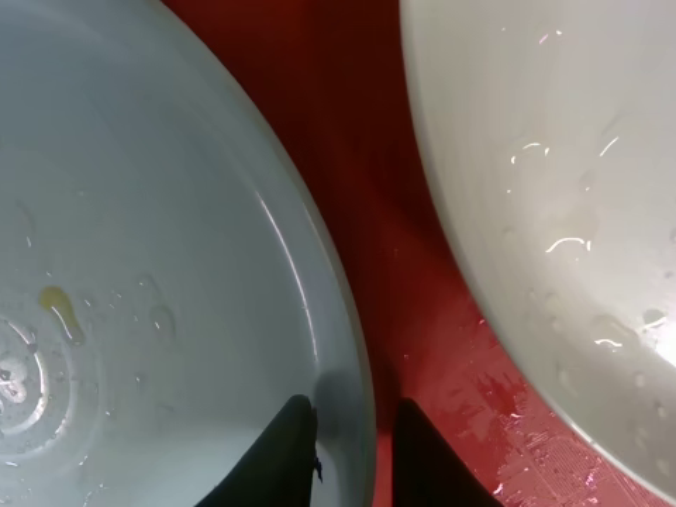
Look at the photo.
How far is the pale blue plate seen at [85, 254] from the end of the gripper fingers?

I'd put it at 6.9 centimetres.

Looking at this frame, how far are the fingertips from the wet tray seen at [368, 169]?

That's about 5.1 centimetres.

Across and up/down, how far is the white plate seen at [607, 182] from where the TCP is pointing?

Slide 4.6 centimetres right and 4.9 centimetres up.

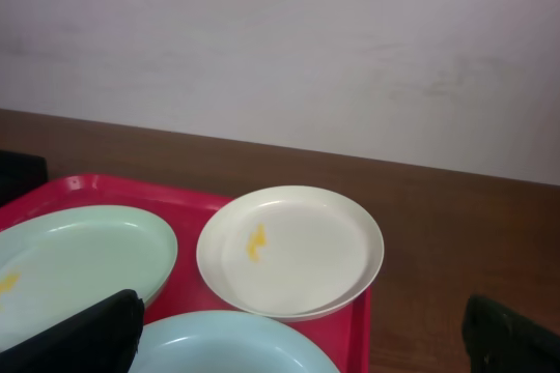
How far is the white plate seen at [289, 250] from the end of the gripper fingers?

I'd put it at 26.5 centimetres.

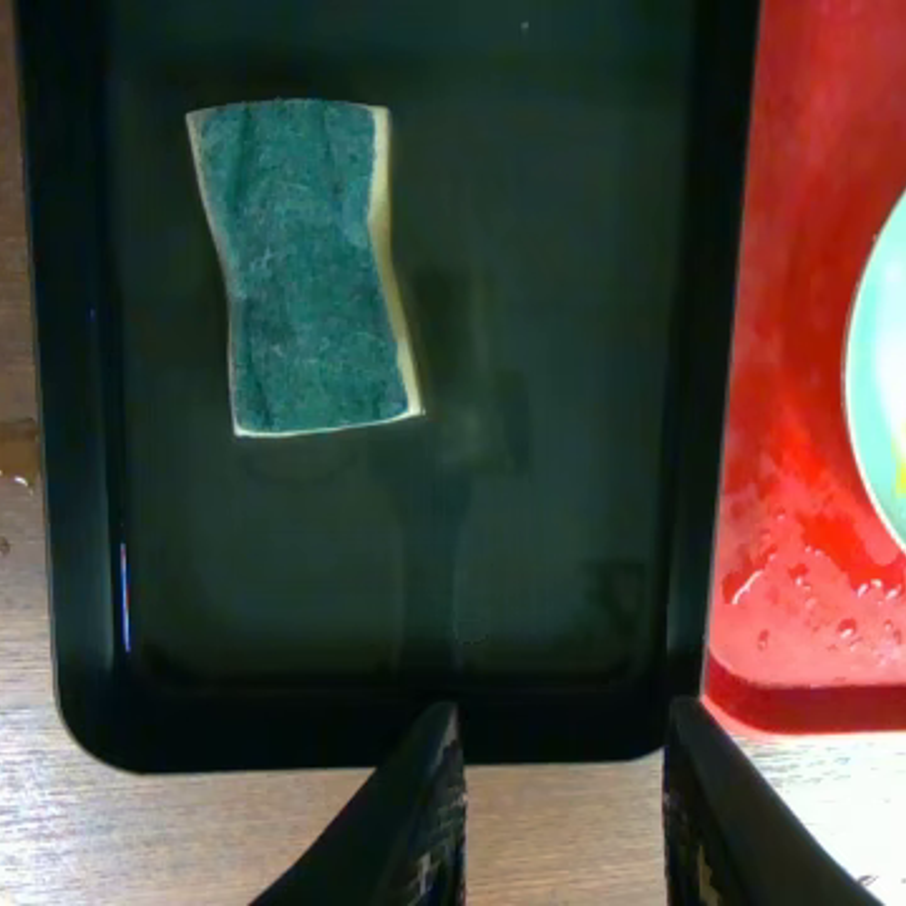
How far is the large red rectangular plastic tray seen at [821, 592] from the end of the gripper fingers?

I'd put it at 22.3 centimetres.

